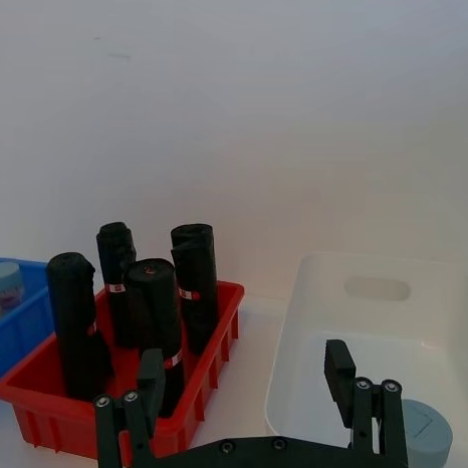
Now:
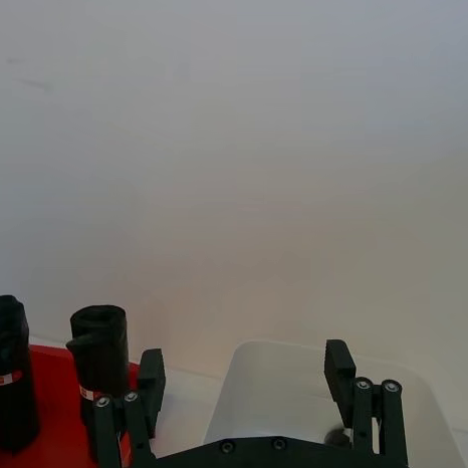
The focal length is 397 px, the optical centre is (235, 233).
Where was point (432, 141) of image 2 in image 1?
[463, 63]
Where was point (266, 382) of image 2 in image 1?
[328, 288]
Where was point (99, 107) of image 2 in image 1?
[171, 70]
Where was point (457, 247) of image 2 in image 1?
out of view
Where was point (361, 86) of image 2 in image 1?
[396, 22]
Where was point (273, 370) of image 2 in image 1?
[334, 277]
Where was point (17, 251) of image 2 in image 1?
[108, 203]
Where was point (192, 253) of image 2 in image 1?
[256, 188]
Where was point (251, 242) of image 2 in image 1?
[307, 173]
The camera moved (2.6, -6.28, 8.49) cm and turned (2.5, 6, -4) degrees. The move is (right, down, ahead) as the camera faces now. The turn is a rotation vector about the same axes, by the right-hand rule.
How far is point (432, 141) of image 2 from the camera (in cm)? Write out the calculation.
Match in image 1: (463, 63)
Lens distortion: small
Without the rotation = (463, 63) rotated by (-2.5, -6, 4) degrees = (417, 105)
Parallax in y = 105 - 141 = -36 px
Pixels from centre = 105 - 233 = -128 px
Depth = (focal length * move down - pixels from centre * move ahead) / parallax = (397 * (-6.28) - (-128) * 8.49) / (-36) = (-2493.16 - (-1086.72)) / (-36) = -1406.44 / (-36) = 39.1 cm
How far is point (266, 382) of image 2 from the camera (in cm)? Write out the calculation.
Match in image 1: (328, 288)
Lens distortion: small
Without the rotation = (328, 288) rotated by (-2.5, -6, 4) degrees = (281, 309)
Parallax in y = 309 - 382 = -73 px
Pixels from centre = 309 - 233 = 76 px
Depth = (focal length * move down - pixels from centre * move ahead) / parallax = (397 * (-6.28) - 76 * 8.49) / (-73) = (-2493.16 - 645.24) / (-73) = -3138.4 / (-73) = 43.0 cm
